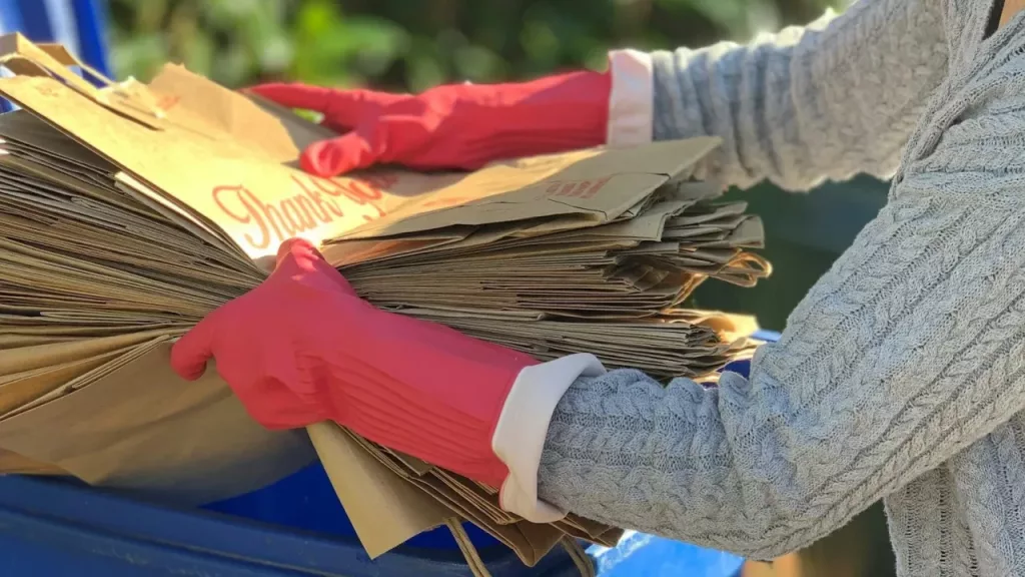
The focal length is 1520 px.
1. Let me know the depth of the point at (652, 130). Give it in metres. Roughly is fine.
About 1.50 m.
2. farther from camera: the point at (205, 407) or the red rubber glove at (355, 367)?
That's the point at (205, 407).
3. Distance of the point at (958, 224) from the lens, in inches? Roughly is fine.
About 40 in.
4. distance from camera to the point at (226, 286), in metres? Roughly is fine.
1.21 m, roughly.
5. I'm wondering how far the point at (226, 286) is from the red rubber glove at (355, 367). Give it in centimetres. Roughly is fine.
Somewhere around 16 cm.
